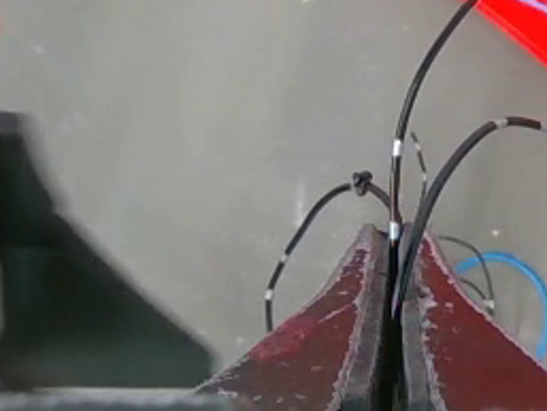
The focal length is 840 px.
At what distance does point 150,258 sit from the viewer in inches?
18.62

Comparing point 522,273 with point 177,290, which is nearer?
point 522,273

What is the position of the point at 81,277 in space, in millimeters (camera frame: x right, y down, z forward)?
(-64, 24, 304)

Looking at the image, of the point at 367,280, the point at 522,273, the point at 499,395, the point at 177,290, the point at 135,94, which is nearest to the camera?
the point at 499,395

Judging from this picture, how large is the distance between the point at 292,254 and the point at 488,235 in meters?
0.102

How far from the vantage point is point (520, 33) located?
0.359 metres

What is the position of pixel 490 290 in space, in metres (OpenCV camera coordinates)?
(0.100, 0.040, 0.380)

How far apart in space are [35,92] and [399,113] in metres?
0.239

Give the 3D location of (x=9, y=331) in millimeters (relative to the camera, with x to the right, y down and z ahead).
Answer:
(-87, 42, 306)

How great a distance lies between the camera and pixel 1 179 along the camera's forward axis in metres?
0.290

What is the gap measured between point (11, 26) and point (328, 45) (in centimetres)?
22.6

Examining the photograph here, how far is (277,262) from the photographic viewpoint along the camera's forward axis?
1.429ft

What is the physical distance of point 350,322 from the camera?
9.9cm

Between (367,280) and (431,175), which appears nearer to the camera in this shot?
(367,280)

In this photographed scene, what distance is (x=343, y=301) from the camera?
0.106 m

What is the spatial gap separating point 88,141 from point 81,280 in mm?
219

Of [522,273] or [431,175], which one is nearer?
[522,273]

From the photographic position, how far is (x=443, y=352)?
89 mm

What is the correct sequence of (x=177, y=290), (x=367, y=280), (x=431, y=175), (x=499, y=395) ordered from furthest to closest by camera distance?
1. (x=177, y=290)
2. (x=431, y=175)
3. (x=367, y=280)
4. (x=499, y=395)

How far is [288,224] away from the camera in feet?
1.432

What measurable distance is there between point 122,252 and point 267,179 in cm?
9.4

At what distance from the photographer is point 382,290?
4.32 inches
